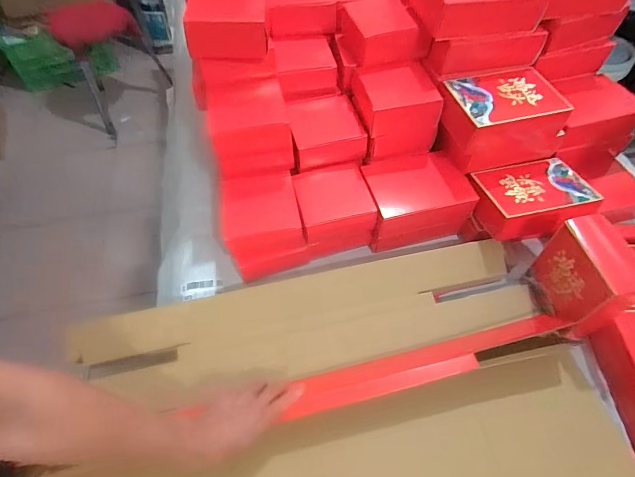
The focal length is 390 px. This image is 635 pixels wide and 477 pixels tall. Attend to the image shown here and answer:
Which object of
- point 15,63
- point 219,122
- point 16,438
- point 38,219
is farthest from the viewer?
point 15,63

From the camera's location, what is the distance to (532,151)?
700mm

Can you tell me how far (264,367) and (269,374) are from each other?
0.046 feet

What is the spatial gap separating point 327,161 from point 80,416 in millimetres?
528

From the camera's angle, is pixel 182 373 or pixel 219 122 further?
pixel 219 122

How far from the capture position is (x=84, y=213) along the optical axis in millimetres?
1710

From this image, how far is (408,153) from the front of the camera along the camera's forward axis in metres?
0.710

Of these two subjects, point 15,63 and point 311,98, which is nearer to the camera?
point 311,98

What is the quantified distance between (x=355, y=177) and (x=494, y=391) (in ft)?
1.294

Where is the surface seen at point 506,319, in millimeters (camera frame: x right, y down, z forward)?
(302, 130, 623)

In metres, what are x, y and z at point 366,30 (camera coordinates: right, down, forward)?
(0.096, -0.408, 0.764)

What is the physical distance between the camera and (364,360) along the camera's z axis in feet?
1.935

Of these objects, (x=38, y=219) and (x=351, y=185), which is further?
(x=38, y=219)

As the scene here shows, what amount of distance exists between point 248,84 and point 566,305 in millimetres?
618

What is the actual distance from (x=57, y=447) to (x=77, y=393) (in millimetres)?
40

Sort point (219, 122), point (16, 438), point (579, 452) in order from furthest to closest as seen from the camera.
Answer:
point (219, 122), point (579, 452), point (16, 438)

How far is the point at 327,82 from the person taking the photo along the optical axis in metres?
0.726

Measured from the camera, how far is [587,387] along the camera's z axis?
0.575 metres

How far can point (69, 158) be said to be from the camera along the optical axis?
6.731ft

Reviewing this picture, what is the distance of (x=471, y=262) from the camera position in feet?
2.189

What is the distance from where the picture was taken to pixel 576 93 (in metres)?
0.733

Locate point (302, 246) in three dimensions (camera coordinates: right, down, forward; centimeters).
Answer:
(-2.6, 1.3, 66.7)

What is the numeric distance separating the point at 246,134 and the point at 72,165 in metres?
1.838
